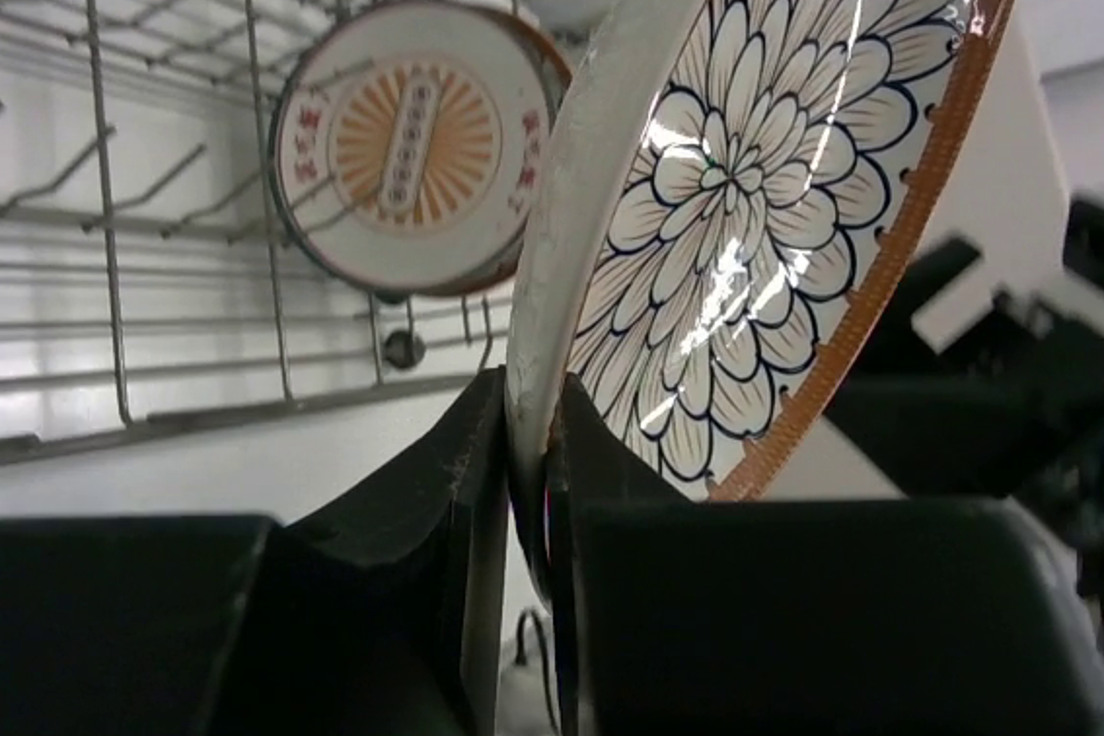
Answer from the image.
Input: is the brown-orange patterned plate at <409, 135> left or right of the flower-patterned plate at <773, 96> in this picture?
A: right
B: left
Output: B
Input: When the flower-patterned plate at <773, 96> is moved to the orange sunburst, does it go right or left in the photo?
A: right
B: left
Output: B
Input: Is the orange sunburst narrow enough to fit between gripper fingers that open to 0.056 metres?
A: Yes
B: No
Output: B
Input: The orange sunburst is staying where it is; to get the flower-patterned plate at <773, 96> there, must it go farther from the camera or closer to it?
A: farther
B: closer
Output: A
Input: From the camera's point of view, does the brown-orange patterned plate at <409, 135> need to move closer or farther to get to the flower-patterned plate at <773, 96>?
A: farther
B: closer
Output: B
